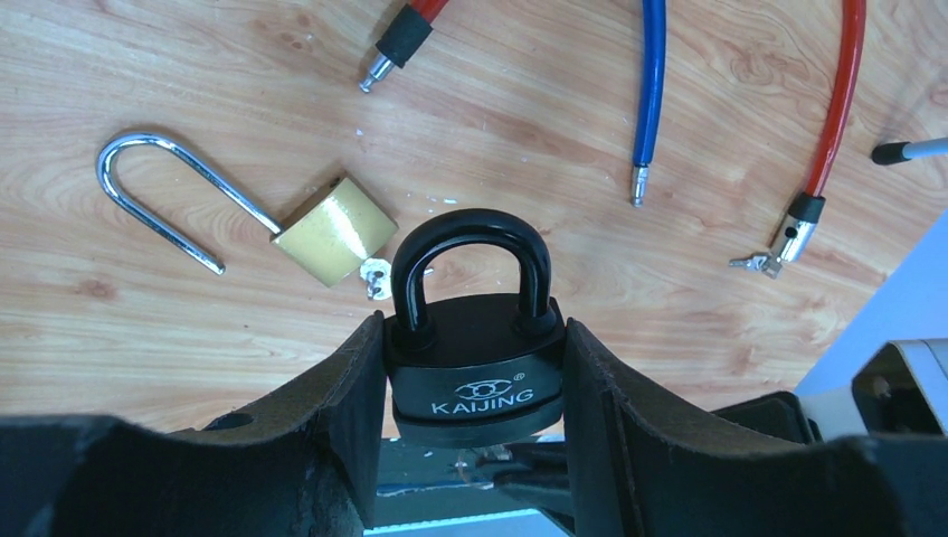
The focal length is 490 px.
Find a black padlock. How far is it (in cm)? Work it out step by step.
Location: (472, 346)
Edge pixels: (386, 328), (565, 328)
Span in the image = 565 - 386 = 179 px
True span ≈ 5.0 cm
Depth = focal length * true span / span in the image = 490 * 5.0 / 179 = 13.7 cm
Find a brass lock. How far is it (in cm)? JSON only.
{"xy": [340, 228], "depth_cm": 26.9}
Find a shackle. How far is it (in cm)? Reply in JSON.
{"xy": [140, 139], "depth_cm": 22.0}
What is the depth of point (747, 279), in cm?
46.8
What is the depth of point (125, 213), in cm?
23.9
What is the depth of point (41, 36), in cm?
19.4
